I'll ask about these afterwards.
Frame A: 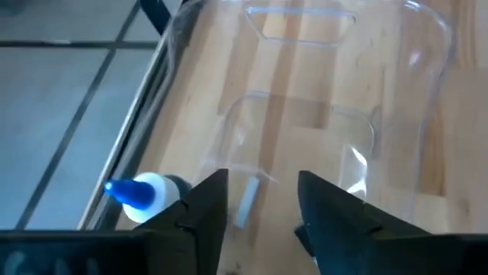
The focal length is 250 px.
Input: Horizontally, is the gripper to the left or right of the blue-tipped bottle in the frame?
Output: Right.
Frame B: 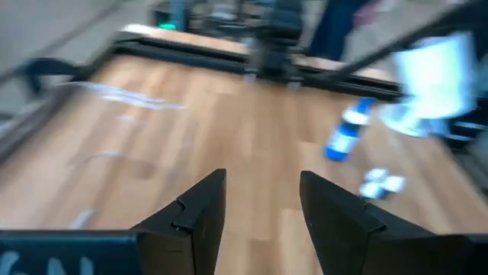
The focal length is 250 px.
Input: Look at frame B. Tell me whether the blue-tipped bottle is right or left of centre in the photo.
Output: Right.
